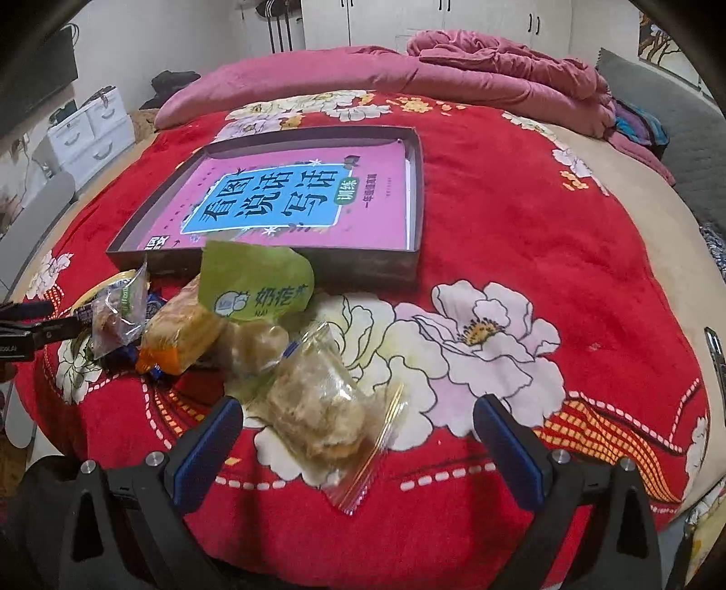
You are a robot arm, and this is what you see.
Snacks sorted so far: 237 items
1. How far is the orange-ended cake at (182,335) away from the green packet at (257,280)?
Just about 4.4 cm.
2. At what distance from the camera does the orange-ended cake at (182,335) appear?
Its depth is about 10.6 cm.
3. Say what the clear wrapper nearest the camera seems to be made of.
Clear plastic
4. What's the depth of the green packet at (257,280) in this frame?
I'd say 12.6 cm.
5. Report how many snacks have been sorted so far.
237 items
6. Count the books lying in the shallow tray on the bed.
One book
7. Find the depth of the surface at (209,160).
Around 31.4 cm.
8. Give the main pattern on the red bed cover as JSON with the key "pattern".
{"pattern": "large white flowers"}
